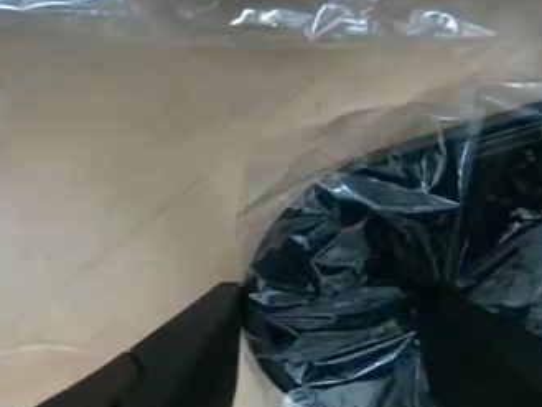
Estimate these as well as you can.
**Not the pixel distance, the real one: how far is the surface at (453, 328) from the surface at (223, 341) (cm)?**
about 3.7 cm

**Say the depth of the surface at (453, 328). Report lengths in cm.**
about 8.4 cm

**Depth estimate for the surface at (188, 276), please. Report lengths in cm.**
about 9.3 cm

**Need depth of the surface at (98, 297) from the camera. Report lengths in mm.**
about 94 mm

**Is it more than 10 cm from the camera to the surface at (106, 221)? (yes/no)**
no

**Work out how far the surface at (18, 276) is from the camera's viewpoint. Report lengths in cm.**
about 9.1 cm

